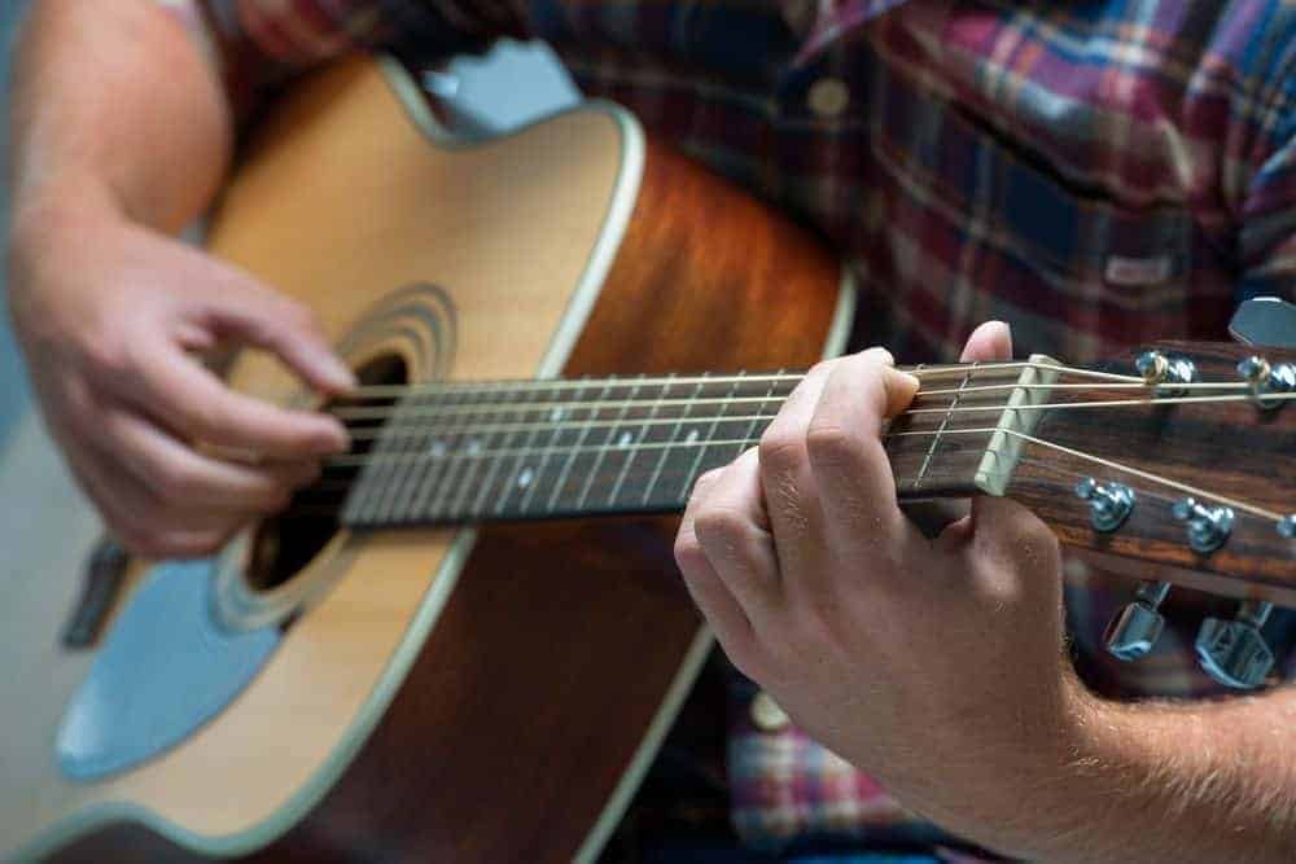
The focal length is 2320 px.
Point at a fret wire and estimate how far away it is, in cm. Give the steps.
Position in the image: (640, 439)
Opposite edges: (608, 503), (670, 376)
Span in the image = √((670 − 608)² + (503 − 376)²) = 141 px
Real span ≈ 5.1 cm
Distance from the camera = focal length × real span ÷ span in the image = 2320 × 5.1 ÷ 141 = 83.9 cm
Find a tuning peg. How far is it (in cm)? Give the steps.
Position in the image: (1237, 647)
Opposite edges: (1225, 685), (1252, 600)
Span in the image = √((1252 − 1225)² + (685 − 600)²) = 89 px
Real span ≈ 2.5 cm
Distance from the camera = focal length × real span ÷ span in the image = 2320 × 2.5 ÷ 89 = 65.2 cm
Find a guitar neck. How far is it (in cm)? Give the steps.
Position in the image: (614, 441)
Opposite edges: (335, 466), (998, 415)
Span in the image = √((998 − 335)² + (466 − 415)²) = 665 px
Real span ≈ 25.1 cm
Distance from the camera = focal length × real span ÷ span in the image = 2320 × 25.1 ÷ 665 = 87.6 cm
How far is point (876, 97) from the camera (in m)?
0.976
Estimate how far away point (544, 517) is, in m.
0.875
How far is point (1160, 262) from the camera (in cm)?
89.2
